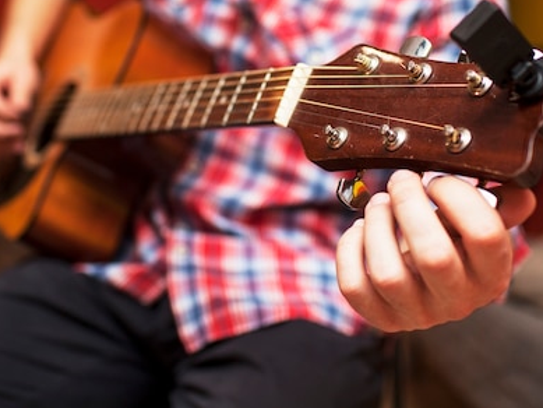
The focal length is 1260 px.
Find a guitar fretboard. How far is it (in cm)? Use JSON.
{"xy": [176, 105], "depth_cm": 115.7}
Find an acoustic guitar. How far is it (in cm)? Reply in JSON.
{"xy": [176, 94], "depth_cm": 117.1}
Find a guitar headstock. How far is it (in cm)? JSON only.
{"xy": [420, 118], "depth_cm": 93.1}
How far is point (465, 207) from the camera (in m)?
0.87
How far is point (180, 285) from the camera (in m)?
1.22
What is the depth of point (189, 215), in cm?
130.3
